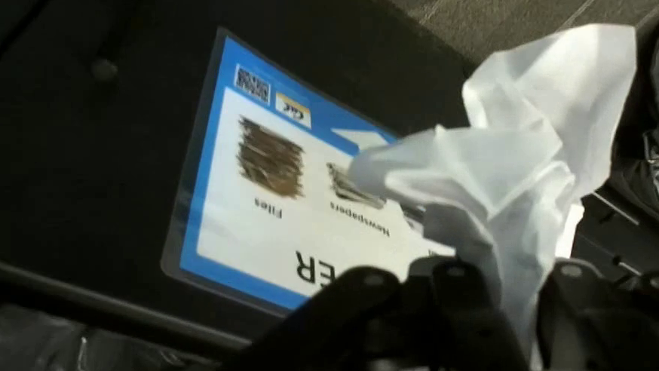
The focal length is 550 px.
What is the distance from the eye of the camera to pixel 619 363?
0.288 ft

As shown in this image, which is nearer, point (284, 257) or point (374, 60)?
point (284, 257)

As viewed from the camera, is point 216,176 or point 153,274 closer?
point 153,274

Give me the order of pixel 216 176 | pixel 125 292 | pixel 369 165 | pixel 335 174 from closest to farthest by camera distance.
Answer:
pixel 369 165 → pixel 125 292 → pixel 216 176 → pixel 335 174

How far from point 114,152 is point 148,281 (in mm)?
67

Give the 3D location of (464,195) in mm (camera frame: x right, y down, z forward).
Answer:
(33, 3, 135)

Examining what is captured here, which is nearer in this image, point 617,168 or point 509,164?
point 509,164

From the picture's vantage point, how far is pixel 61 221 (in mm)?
222

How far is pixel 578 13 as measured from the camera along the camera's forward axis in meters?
0.862

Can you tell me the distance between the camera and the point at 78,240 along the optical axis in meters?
0.222

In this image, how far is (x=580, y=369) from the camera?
4.35 inches

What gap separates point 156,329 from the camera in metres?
0.224

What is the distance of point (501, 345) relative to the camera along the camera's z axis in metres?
0.092

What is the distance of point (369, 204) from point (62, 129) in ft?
0.607

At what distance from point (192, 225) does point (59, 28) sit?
12.8 cm

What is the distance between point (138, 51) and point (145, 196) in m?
0.108

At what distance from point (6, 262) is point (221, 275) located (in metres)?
0.081

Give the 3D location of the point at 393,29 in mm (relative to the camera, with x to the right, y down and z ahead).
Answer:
(84, -207, 720)

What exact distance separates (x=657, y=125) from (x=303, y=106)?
64.3 centimetres

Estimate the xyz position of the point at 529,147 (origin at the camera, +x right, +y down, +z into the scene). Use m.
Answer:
(0.051, -0.010, 0.137)

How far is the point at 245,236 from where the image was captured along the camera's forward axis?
277 mm

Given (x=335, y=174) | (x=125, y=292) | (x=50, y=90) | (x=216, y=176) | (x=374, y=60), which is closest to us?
(x=125, y=292)

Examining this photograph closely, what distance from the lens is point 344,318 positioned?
0.354 feet
